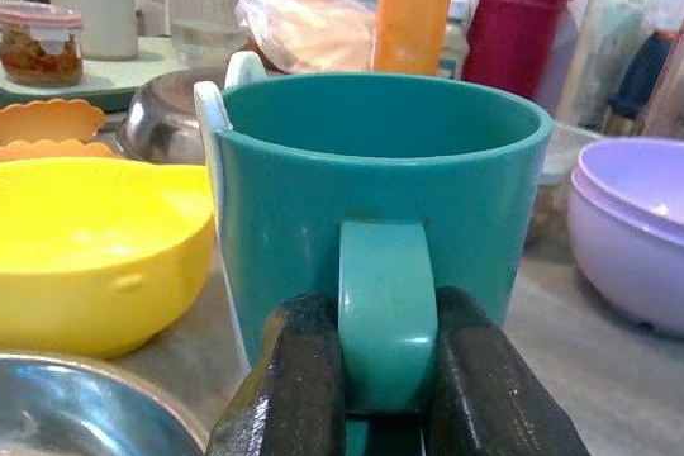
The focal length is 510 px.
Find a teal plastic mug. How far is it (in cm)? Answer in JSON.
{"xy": [371, 190], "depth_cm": 9.2}
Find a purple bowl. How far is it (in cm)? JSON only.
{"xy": [675, 288], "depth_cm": 24.5}
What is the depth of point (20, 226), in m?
0.228
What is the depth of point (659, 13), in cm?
47.4
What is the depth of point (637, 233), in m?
0.242
